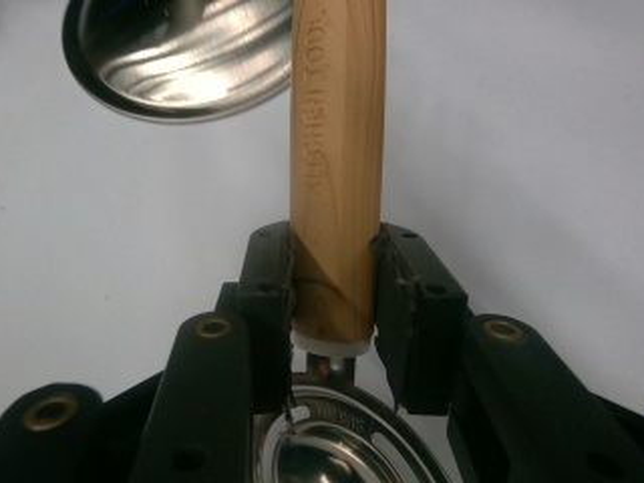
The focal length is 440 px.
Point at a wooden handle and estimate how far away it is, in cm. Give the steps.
Position in the image: (339, 25)
Edge pixels: (292, 169), (380, 171)
Span in the image = √((380 - 292)² + (171 - 169)²) = 88 px
Real span ≈ 1.9 cm
Depth = focal length · real span / span in the image = 440 · 1.9 / 88 = 9.5 cm
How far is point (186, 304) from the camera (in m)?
0.176
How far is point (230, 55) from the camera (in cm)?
21.3
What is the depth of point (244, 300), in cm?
7.6
